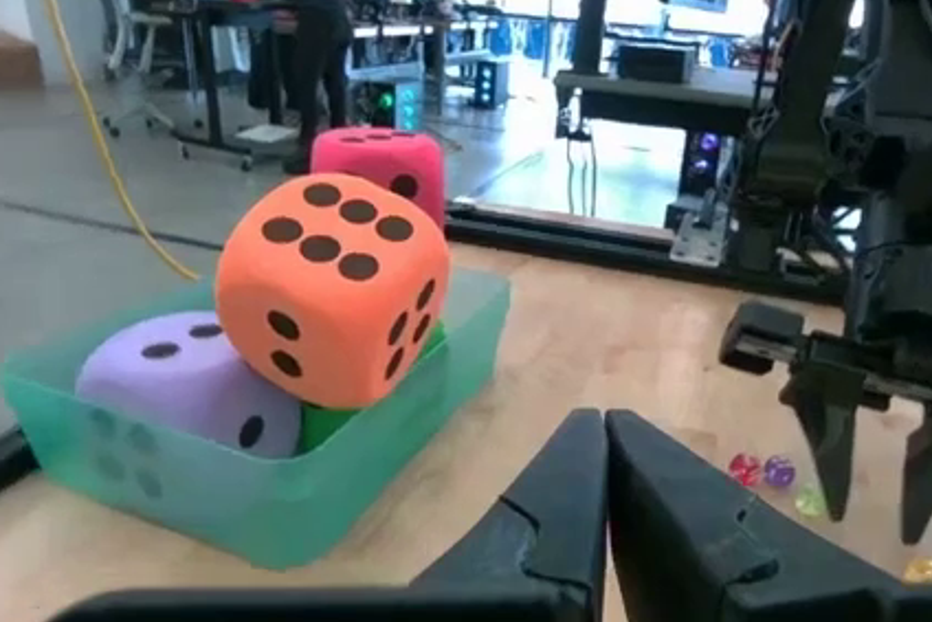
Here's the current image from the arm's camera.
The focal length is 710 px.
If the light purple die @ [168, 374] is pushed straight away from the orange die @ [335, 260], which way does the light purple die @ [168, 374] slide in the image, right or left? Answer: left
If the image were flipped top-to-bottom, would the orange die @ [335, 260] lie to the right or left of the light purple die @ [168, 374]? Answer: right
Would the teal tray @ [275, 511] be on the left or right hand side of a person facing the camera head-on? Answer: right
